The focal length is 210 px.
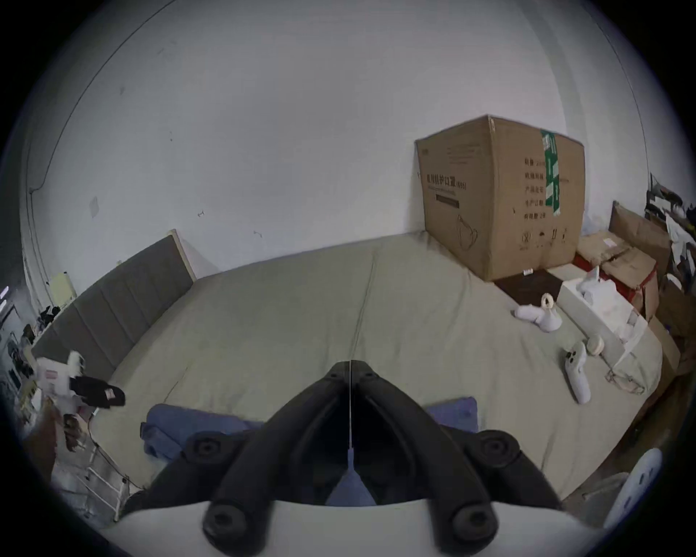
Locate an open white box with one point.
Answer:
[595,321]

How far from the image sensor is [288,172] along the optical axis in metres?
0.93

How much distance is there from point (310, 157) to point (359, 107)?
357 millimetres

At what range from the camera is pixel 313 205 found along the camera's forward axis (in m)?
1.01

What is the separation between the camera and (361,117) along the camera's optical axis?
31.58 inches

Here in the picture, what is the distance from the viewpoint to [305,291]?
2.343 ft

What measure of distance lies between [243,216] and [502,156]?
3.875 ft

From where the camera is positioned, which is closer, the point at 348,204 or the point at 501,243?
the point at 501,243

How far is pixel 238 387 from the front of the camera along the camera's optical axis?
382 mm

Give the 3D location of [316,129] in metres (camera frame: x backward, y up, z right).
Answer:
(-0.828, 0.731, -0.155)

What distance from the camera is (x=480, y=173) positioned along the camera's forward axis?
1.497 feet

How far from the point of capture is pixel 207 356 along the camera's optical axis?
48.6 cm

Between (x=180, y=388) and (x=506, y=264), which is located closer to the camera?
(x=180, y=388)

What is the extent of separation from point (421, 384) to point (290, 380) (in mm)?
263

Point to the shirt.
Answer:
(170, 419)

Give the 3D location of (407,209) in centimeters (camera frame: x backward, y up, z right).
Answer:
(-103.2, 36.9, 31.6)

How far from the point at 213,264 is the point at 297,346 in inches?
40.83

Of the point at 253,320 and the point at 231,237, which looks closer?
the point at 253,320

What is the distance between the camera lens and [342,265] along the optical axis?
842 millimetres
